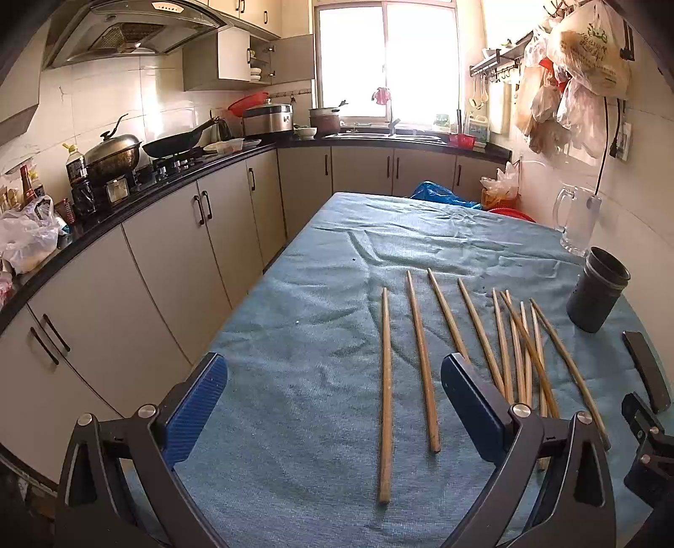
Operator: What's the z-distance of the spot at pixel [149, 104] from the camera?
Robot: 35.1 inches
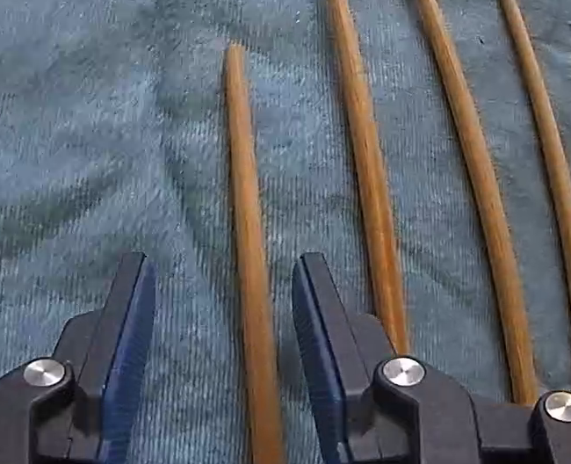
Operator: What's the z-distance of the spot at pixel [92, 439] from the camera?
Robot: 2.7 inches
